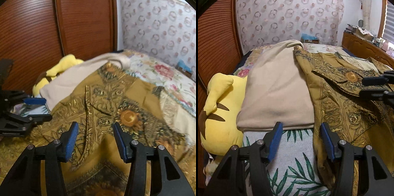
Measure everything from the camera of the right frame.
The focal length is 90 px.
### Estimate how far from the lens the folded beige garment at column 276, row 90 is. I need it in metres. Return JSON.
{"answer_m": 0.140}

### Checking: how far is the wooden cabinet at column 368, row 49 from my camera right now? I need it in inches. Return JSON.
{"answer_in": 43.2}

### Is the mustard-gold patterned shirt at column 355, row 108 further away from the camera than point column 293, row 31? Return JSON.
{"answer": false}

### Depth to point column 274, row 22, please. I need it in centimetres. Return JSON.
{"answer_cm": 135.5}

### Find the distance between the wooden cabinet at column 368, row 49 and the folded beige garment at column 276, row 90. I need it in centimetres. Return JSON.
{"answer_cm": 181.0}

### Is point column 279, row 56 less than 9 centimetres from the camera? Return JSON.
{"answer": false}

